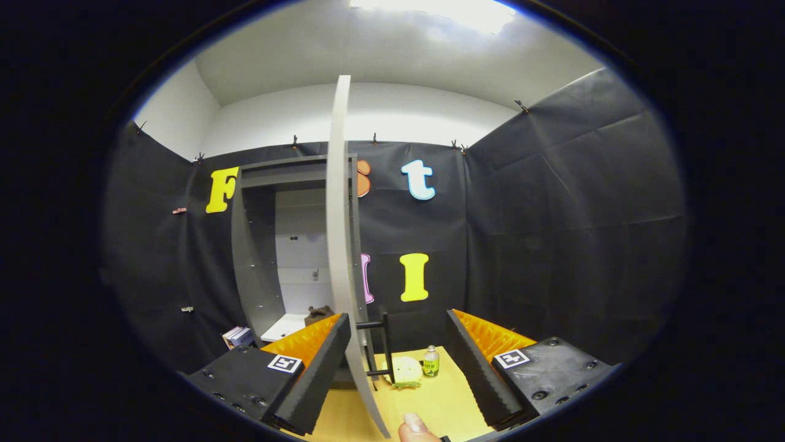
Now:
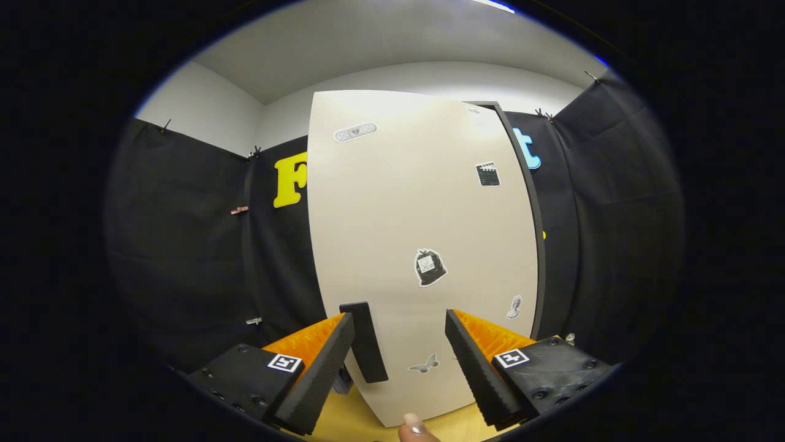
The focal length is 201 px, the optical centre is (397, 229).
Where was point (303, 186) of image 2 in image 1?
[230, 198]
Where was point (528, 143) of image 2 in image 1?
[426, 175]
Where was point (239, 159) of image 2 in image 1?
[185, 163]
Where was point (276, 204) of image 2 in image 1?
[208, 209]
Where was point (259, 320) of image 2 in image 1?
[191, 309]
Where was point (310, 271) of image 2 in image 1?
[228, 271]
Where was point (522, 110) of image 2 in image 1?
[437, 141]
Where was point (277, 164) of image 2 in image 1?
[213, 174]
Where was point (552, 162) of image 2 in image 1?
[449, 193]
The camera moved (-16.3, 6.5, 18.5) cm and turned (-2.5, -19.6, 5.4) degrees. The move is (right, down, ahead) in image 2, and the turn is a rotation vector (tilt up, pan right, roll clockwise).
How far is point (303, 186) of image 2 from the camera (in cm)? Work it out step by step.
Same point in image 1: (230, 198)
Lens distortion: too large to triangulate
Depth by eye ≈ 87.3 cm
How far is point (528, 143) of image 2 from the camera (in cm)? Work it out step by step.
Same point in image 1: (426, 175)
Lens distortion: too large to triangulate
Depth by eye ≈ 73.7 cm
